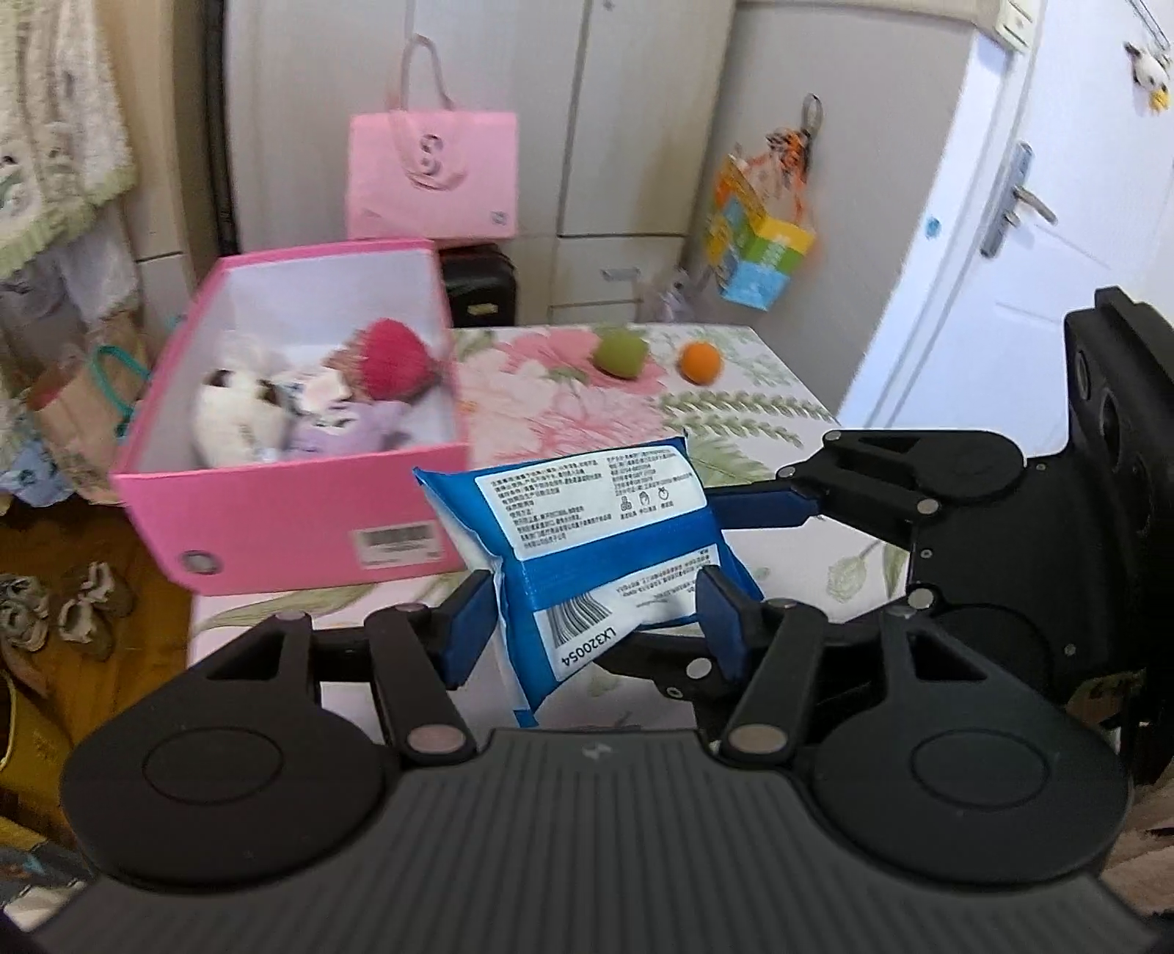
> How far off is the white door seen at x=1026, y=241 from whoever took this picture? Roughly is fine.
about 28 inches
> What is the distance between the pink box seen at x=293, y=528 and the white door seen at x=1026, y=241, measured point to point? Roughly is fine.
about 44 inches
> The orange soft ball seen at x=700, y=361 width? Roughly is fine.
about 2 inches
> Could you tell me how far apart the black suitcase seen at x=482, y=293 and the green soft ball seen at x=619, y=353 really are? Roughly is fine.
about 21 inches
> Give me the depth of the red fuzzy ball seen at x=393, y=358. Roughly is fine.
about 16 inches
